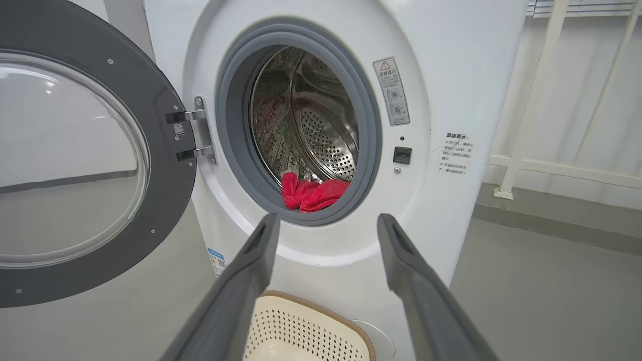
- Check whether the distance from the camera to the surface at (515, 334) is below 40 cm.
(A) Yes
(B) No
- B
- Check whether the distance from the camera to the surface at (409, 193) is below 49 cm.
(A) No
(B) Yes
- B
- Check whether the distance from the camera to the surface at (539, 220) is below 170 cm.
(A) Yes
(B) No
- A
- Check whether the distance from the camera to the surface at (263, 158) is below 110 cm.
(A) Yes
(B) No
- A
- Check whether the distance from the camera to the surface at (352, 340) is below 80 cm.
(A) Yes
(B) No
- A
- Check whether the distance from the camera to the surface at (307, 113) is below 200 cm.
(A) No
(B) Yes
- B
